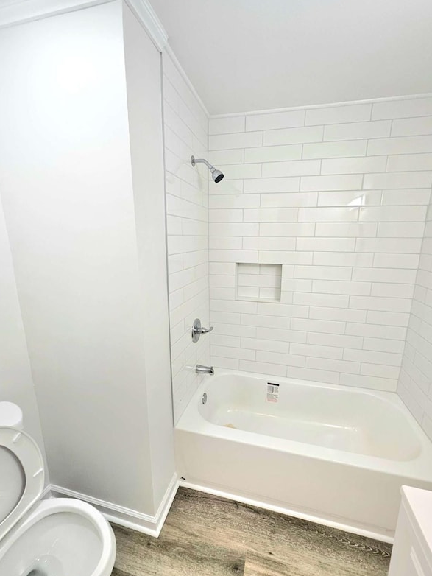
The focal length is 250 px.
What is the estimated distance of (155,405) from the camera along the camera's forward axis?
1.29 metres

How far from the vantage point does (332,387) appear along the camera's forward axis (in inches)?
77.6

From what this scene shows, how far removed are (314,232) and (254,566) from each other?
1956 mm

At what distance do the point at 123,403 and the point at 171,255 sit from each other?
0.79 metres

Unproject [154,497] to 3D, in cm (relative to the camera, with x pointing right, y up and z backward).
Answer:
(-32, -110, -131)

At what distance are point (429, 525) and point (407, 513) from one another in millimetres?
66

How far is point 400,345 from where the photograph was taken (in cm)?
181

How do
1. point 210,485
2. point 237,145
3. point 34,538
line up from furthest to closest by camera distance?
point 237,145
point 210,485
point 34,538

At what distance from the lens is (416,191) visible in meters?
1.65

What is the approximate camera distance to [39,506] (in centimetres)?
108

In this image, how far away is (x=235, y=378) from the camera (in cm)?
217

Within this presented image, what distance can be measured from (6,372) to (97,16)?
1539 mm

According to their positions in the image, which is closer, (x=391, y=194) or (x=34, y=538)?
(x=34, y=538)

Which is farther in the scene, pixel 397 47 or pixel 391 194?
pixel 391 194

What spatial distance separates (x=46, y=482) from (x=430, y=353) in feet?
7.88

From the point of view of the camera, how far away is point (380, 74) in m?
1.40

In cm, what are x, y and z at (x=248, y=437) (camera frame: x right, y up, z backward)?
(20, -90, -149)

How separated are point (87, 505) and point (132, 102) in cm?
166

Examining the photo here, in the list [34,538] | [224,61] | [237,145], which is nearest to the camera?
[34,538]

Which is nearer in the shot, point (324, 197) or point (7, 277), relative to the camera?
point (7, 277)

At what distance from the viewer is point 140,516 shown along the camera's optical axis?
1.34m

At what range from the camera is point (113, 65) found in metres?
0.97

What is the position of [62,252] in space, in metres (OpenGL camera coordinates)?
(-0.69, 0.16, -1.17)
